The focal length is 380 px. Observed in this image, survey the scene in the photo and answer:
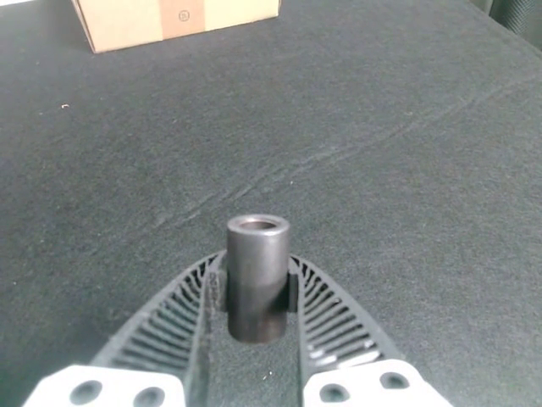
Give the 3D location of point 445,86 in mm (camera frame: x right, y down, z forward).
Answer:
(154, -109, 358)

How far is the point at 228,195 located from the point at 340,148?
98mm

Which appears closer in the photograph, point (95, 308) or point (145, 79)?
point (95, 308)

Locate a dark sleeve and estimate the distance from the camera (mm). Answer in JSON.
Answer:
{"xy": [258, 242], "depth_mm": 114}

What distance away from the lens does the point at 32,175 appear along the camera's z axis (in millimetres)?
262

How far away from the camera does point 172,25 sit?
35.5cm

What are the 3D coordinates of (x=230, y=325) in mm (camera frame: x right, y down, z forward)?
(-16, 40, 125)

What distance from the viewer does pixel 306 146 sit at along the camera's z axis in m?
0.299

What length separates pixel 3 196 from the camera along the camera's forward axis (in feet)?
0.823

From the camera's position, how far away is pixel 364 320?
9.6cm

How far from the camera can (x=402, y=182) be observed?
28.5 centimetres

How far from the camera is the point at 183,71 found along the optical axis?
1.111ft

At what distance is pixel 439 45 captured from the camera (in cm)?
39.8

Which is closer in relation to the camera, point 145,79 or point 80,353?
point 80,353

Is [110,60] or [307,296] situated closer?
[307,296]

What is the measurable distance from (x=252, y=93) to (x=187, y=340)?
27.0 cm

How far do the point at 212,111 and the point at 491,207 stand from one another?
22.6cm
